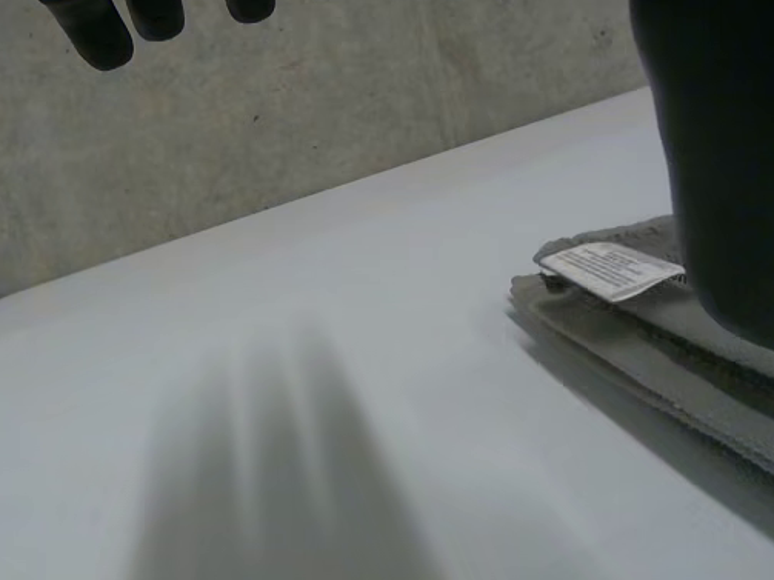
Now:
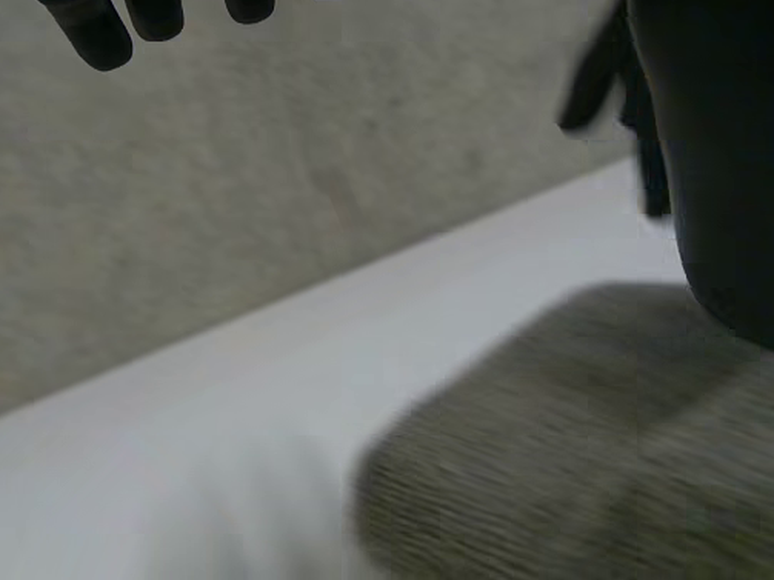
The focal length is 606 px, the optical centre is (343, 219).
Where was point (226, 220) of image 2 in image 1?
[355, 83]
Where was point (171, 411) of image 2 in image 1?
[310, 244]
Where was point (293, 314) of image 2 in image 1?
[415, 176]
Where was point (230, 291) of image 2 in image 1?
[353, 153]
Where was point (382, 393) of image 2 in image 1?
[521, 229]
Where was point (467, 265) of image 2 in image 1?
[595, 136]
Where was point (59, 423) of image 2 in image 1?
[204, 253]
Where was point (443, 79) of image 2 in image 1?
out of view
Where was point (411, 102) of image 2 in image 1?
out of view
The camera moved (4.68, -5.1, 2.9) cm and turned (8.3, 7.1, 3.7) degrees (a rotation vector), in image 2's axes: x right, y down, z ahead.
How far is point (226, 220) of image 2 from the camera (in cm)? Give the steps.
Match in image 1: (355, 83)
Lens distortion: small
Without the rotation = (355, 83) rotated by (-8.3, -7.1, -3.7) degrees = (274, 174)
Parallax in x = 274 - 226 = 48 px
Pixels from centre = 274 - 343 = -69 px
Depth = (focal length × move right - pixels from centre × move ahead) / parallax = (606 × 4.68 - (-69) × 2.9) / 48 = (2836.08 - (-200.1)) / 48 = 3036.18 / 48 = 63.3 cm
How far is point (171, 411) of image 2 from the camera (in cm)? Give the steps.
Match in image 1: (310, 244)
Lens distortion: small
Without the rotation = (310, 244) rotated by (-8.3, -7.1, -3.7) degrees = (237, 339)
Parallax in y = 339 - 411 = -72 px
Pixels from centre = 339 - 219 = 120 px
Depth = (focal length × move down - pixels from centre × move ahead) / parallax = (606 × (-5.1) - 120 × 2.9) / (-72) = (-3090.6 - 348) / (-72) = -3438.6 / (-72) = 47.8 cm
